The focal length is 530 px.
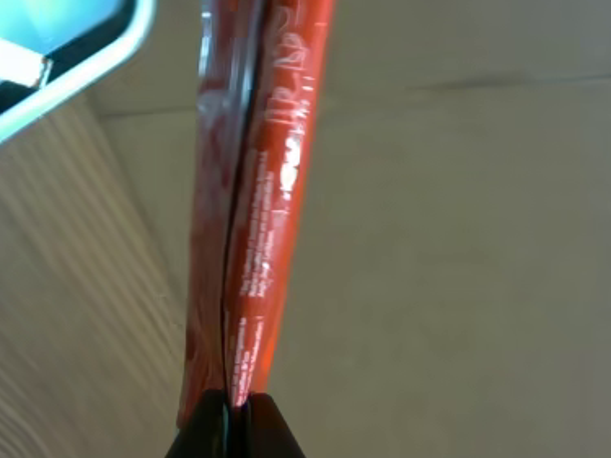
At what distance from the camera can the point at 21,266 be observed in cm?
21.6

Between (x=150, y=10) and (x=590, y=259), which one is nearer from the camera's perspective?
(x=150, y=10)

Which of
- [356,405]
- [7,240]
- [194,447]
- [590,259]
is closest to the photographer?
[194,447]

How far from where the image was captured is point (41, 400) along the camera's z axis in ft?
0.751

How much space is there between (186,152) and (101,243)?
0.215ft

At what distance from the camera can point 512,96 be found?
217 mm

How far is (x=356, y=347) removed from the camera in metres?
0.347

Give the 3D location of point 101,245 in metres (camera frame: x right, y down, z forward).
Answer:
(-0.106, 0.009, 0.265)

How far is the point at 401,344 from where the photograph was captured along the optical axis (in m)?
0.333

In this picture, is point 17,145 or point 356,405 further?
point 356,405

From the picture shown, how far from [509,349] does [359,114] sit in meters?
0.165

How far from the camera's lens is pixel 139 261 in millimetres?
296

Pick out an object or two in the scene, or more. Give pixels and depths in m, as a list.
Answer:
- red packet (256, 145): 0.086 m

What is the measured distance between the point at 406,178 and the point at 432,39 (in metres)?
0.066

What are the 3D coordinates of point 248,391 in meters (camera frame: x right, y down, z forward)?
(-0.010, 0.027, 0.087)

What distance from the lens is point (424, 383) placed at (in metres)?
0.352

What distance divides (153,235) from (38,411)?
117 mm

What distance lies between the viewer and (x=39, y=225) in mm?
226
